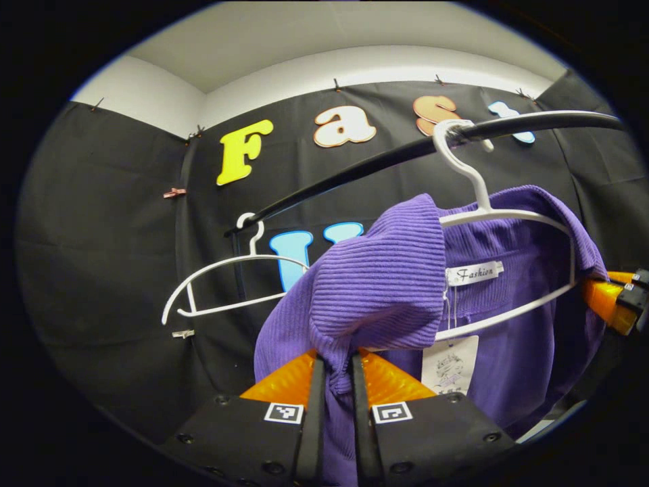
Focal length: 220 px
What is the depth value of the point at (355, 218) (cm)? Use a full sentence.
The range from the camera to the point at (355, 218) is 69.2 cm.

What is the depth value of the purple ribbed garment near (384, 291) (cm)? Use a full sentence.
The range from the camera to the purple ribbed garment near (384, 291) is 10.2 cm.

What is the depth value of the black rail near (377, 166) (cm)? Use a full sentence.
The range from the camera to the black rail near (377, 166) is 19.5 cm.

